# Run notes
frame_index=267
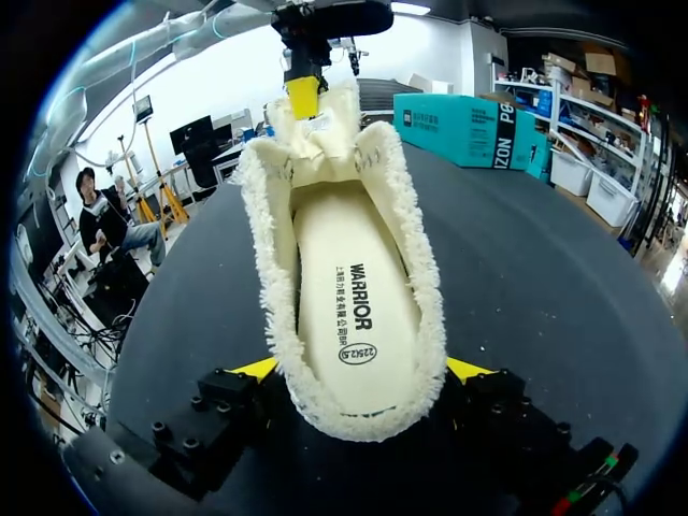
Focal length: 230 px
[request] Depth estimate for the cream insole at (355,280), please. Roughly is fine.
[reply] That's 12 cm.
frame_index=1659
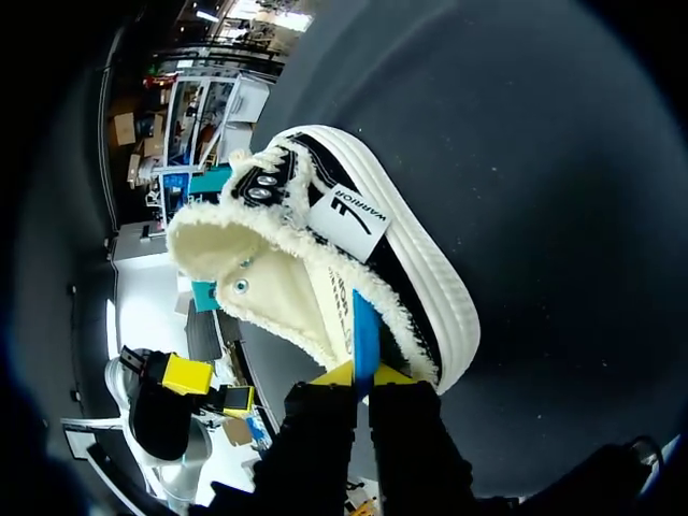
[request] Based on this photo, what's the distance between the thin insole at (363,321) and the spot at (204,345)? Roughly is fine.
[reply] 299 cm or so.
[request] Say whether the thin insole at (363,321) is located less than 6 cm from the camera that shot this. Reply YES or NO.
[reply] NO
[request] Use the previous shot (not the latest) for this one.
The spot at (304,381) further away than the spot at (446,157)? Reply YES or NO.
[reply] NO
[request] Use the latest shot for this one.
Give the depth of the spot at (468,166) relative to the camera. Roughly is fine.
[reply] It's about 10 cm away.
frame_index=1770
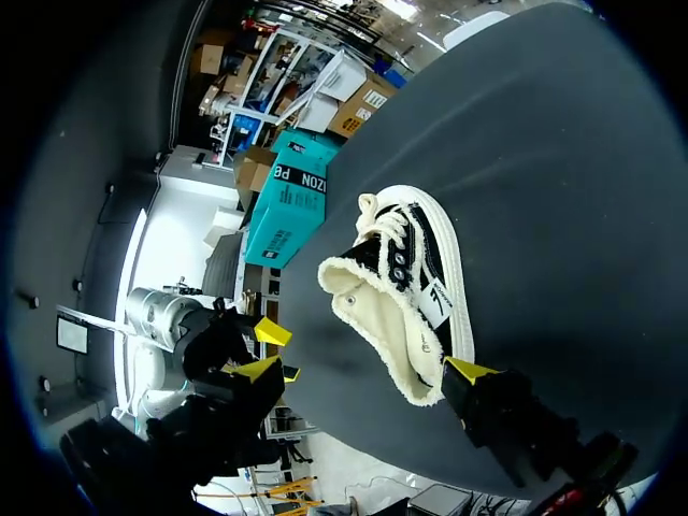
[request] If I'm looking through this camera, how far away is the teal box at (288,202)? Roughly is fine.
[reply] Somewhere near 49 cm.
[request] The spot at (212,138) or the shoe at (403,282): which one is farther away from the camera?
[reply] The spot at (212,138), it's more distant.
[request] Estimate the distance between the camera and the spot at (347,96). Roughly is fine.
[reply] The depth is 114 cm.
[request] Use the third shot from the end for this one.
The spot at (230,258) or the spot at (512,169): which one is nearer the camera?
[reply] The spot at (230,258) is in front.
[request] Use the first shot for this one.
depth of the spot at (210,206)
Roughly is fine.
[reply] About 32 cm.
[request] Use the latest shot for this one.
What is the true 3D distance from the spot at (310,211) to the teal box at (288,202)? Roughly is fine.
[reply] Around 6 cm, point to point.
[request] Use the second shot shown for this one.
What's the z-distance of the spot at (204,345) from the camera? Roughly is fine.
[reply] Around 222 cm.
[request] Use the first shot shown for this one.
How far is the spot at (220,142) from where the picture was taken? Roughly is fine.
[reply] About 215 cm from the camera.
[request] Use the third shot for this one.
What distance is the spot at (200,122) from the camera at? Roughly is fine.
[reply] 225 cm.
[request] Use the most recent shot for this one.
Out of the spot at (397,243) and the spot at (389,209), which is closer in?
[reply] The spot at (397,243) is nearer the lens.
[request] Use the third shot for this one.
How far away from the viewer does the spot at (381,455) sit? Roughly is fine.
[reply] Around 26 cm.
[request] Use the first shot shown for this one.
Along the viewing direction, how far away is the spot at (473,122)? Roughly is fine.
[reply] 30 cm from the camera.
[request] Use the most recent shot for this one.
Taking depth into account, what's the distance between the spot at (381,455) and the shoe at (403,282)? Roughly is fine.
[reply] Best guess: 28 cm.
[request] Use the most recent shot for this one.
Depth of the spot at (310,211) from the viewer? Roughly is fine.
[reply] Somewhere near 52 cm.
